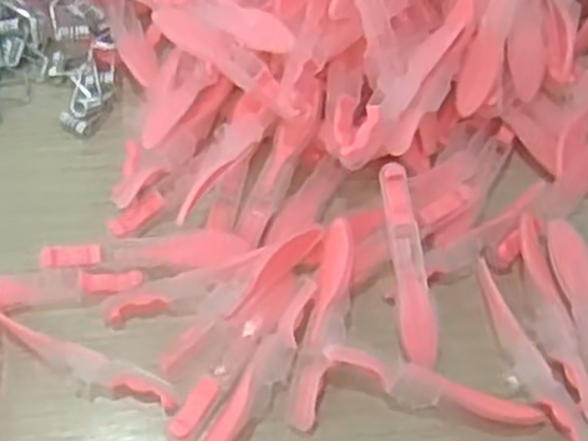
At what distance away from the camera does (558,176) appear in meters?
0.345

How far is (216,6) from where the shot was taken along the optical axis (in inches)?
13.58

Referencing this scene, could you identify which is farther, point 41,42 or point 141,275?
point 41,42

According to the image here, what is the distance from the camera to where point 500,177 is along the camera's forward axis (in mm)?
357

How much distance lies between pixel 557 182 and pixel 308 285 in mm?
113

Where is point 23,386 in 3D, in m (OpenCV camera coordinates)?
(-0.099, 0.061, 0.303)

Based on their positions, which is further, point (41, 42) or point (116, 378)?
point (41, 42)

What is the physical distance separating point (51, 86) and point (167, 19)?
0.208 ft

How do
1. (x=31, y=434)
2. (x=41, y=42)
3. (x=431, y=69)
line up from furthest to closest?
(x=41, y=42)
(x=431, y=69)
(x=31, y=434)

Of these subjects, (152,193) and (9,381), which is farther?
(152,193)

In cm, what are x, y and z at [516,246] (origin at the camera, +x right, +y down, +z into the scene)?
(8.6, 1.0, 33.0)

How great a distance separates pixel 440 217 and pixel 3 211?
0.177 meters

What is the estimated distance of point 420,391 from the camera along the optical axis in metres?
0.298

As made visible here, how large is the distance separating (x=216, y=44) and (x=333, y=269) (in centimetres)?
10.6

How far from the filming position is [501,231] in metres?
0.332

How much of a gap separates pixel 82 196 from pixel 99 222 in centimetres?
1.6

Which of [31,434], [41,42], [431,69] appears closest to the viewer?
[31,434]

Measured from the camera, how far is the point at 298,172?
1.143ft

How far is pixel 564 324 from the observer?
315mm

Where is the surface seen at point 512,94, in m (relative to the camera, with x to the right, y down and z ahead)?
(0.092, -0.053, 0.359)

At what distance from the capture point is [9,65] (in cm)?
37.2

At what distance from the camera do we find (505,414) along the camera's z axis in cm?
30.3
